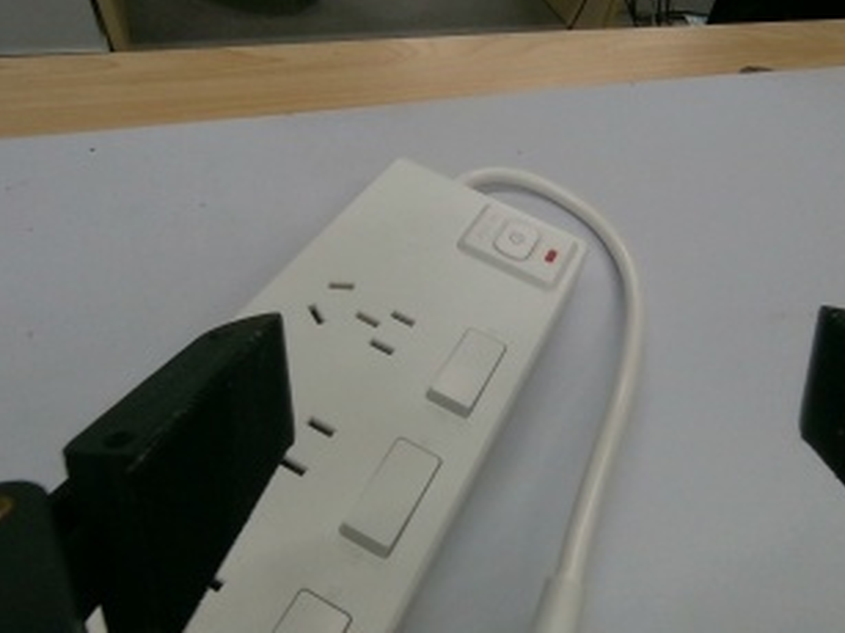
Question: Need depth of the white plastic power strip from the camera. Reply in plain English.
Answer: 198 millimetres or so.

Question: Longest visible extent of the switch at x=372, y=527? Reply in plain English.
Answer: 29 millimetres or so.

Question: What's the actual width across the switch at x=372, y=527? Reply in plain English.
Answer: Just about 13 millimetres.

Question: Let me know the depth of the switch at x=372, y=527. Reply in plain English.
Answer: That's 148 millimetres.

